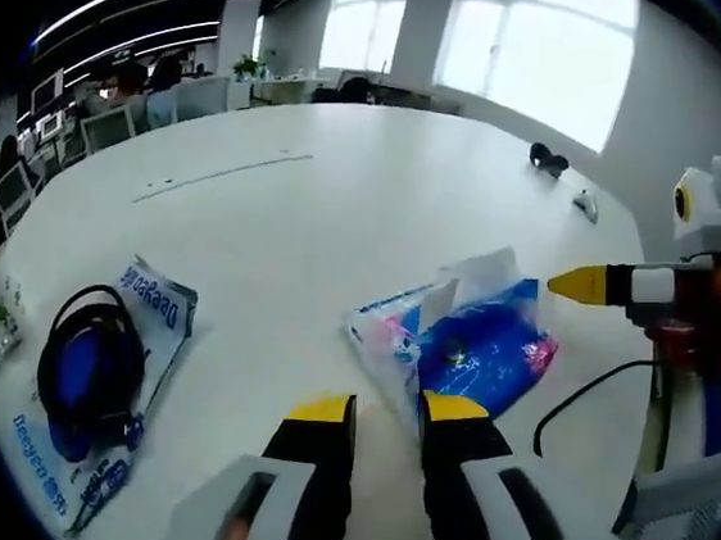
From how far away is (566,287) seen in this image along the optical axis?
151 mm

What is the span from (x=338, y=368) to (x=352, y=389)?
0.016 metres

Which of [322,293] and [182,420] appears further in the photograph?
[322,293]

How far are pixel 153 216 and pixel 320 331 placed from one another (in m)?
0.257

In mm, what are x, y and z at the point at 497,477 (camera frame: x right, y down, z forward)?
(36, 56, 50)

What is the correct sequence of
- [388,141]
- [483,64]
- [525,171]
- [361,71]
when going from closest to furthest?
[388,141], [525,171], [483,64], [361,71]

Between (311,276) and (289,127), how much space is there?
1.654 ft

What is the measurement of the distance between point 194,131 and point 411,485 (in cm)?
79.0

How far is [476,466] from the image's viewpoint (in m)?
0.057

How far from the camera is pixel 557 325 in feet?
0.669

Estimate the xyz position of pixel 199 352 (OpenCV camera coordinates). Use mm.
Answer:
(-104, 51, 147)

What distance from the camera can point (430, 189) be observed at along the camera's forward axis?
374mm

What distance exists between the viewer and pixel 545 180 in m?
0.623

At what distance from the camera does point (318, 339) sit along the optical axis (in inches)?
6.71

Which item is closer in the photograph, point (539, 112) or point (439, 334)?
point (439, 334)

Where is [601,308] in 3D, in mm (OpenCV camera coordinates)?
(291, 44, 232)

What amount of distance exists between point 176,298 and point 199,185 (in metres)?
0.236

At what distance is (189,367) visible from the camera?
13.7cm

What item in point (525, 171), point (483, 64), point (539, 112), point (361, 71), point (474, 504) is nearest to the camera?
point (474, 504)

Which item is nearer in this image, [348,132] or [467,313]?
[467,313]

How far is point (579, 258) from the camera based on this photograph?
311 millimetres

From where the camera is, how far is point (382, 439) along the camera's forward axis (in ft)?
0.414

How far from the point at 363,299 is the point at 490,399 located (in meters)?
0.114
